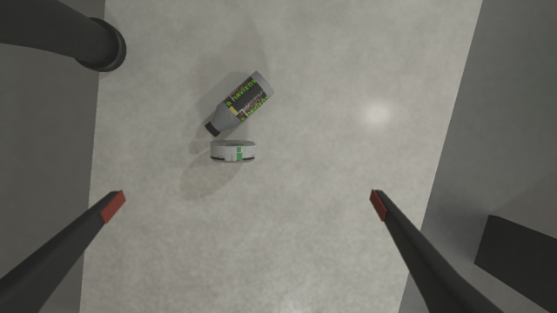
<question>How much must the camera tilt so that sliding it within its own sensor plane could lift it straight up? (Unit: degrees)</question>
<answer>80 degrees.</answer>
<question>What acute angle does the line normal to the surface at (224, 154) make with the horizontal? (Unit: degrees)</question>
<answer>72 degrees.</answer>
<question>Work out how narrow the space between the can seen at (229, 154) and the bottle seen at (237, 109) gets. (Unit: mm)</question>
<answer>6 mm.</answer>
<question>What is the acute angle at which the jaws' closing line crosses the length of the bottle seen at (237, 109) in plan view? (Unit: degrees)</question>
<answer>42 degrees.</answer>
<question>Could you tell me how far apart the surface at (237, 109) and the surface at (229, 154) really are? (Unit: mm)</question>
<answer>84 mm.</answer>
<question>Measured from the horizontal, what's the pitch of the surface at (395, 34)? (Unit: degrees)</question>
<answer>0 degrees.</answer>
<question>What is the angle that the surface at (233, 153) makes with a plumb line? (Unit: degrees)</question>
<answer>84 degrees.</answer>
